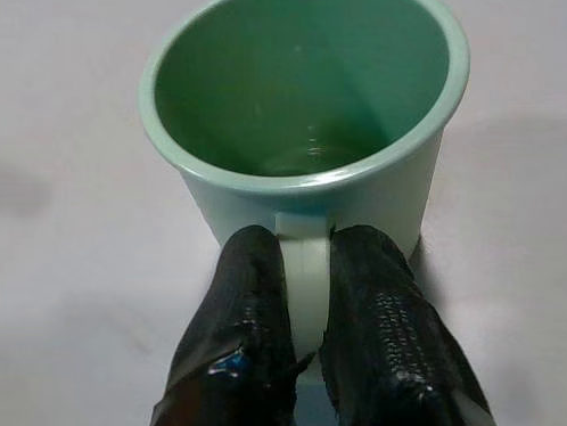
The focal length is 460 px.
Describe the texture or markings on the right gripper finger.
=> The right finger is black with rows of small raised bumps or ridges and some shiny patches.
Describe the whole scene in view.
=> A light green mug sits on a plain, pale surface, seen from above at an angle. Two black gripper fingers reach in from the bottom of the view, one on each side of the mug's handle. Nothing else is clearly visible on the surface.
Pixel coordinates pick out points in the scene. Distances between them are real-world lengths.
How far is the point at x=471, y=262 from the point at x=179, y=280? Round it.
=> They're about 4 in apart.
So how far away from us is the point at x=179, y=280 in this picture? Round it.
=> Close to 7 in.
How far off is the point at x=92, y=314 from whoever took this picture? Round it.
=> That's 7 in.
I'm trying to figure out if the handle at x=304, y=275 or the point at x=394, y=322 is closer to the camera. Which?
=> Pretty sure it's the point at x=394, y=322.
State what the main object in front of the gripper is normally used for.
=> Holding drinks.
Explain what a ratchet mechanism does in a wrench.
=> It lets the wrench turn a fastener in one direction while swinging back freely in the other.
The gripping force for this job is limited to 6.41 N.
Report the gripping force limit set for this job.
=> The gripping force limit is 6.41 N.
